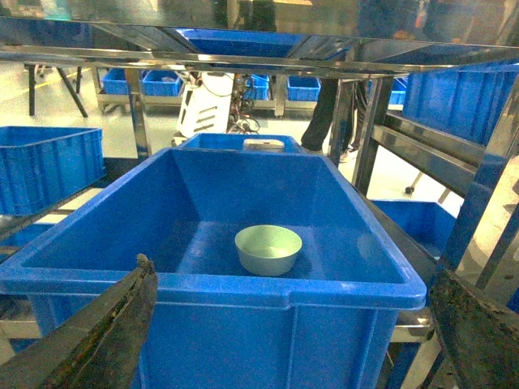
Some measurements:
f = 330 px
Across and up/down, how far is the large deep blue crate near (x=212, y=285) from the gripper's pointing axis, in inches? left: 2.1 in / down: 4.4 in
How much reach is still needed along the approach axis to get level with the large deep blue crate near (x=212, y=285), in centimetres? around 10.8 cm
